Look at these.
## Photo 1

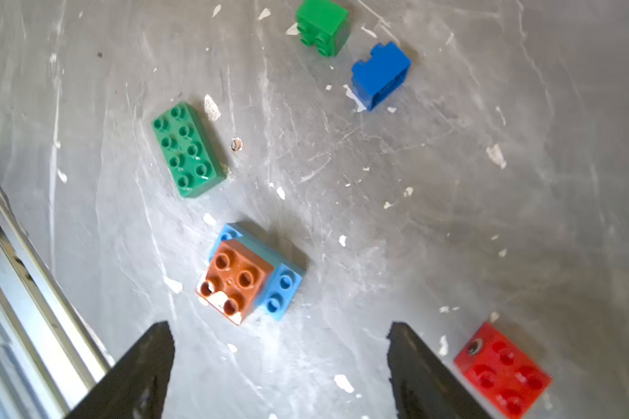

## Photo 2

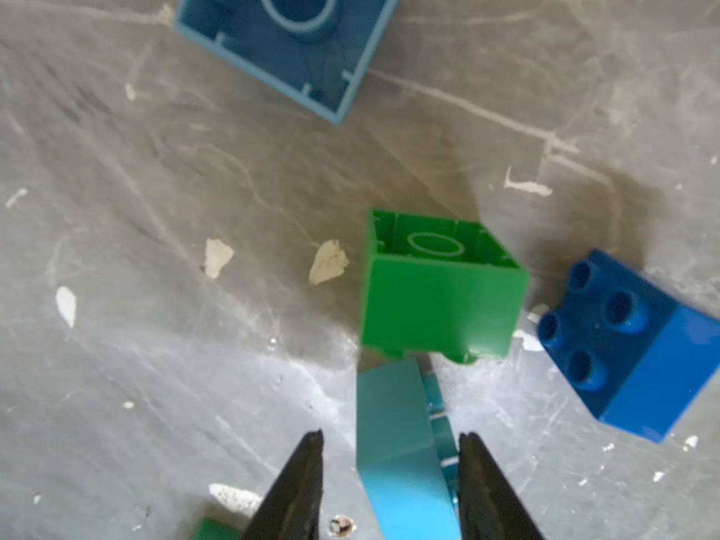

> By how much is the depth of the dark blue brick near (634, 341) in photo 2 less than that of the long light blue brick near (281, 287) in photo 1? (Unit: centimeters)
11.7 centimeters.
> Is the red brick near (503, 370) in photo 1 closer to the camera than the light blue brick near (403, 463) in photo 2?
No.
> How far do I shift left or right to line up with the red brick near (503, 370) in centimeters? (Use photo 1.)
Right 12.7 centimeters.
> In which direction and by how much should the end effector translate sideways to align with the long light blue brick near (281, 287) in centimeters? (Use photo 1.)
Right 0.4 centimeters.
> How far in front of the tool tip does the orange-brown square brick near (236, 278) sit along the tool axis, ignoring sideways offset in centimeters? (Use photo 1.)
7.4 centimeters.
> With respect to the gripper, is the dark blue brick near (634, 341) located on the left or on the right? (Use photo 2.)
Right.
